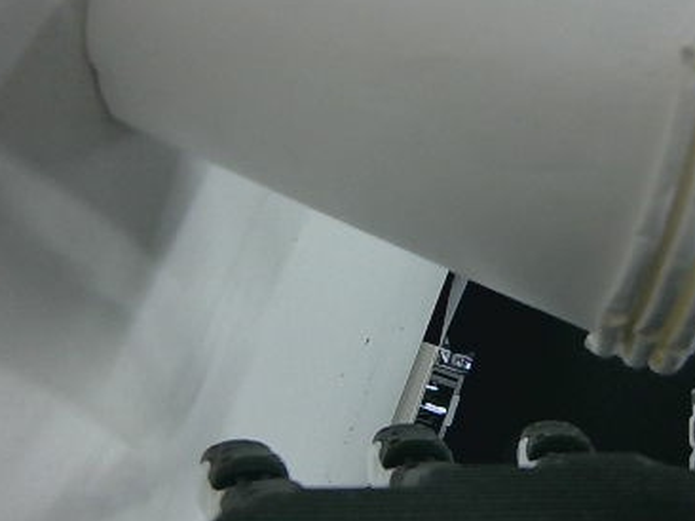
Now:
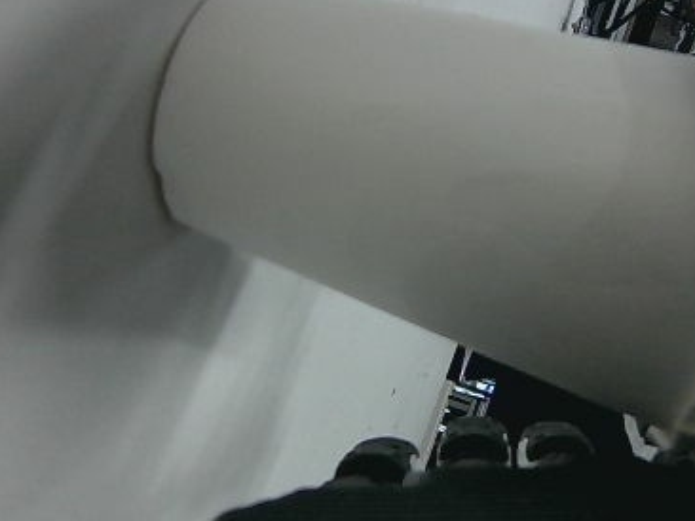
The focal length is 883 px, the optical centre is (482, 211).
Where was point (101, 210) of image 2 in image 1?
[34, 99]
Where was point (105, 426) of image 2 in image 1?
[46, 330]
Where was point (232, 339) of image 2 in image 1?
[185, 259]
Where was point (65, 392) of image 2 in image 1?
[0, 287]
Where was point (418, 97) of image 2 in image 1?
out of view
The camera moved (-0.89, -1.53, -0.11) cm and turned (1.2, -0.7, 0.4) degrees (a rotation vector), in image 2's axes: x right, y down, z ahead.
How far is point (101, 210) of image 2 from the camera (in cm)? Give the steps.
Match in image 1: (34, 99)
Lens distortion: small
Corrected for the turn = (34, 99) rotated by (-1.2, 0.7, -0.4) degrees = (48, 121)
Parallax in y = 121 − 210 = -89 px
Pixels from centre = 121 − 211 = -90 px
Depth = (focal length × move down − pixels from centre × move ahead) ÷ parallax = (883 × (-1.53) − (-90) × (-0.11)) ÷ (-89) = (-1350.99 − 9.9) ÷ (-89) = -1360.89 ÷ (-89) = 15.3 cm
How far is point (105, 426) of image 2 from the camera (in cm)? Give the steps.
Match in image 1: (46, 330)
Lens distortion: small
Corrected for the turn = (46, 330) rotated by (-1.2, 0.7, -0.4) degrees = (59, 351)
Parallax in y = 351 − 426 = -75 px
Pixels from centre = 351 − 211 = 140 px
Depth = (focal length × move down − pixels from centre × move ahead) ÷ parallax = (883 × (-1.53) − 140 × (-0.11)) ÷ (-75) = (-1350.99 − (-15.4)) ÷ (-75) = -1335.59 ÷ (-75) = 17.8 cm
